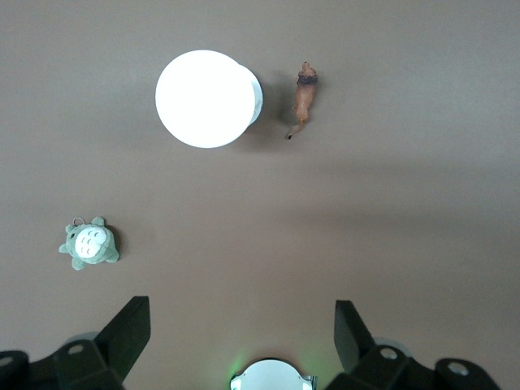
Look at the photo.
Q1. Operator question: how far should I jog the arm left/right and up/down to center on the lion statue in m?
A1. 0.081 right and 0.194 up

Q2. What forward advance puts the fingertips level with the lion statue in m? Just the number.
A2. 0.383

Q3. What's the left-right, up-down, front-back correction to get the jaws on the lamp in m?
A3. 0.056 left, 0.160 up and 0.217 forward

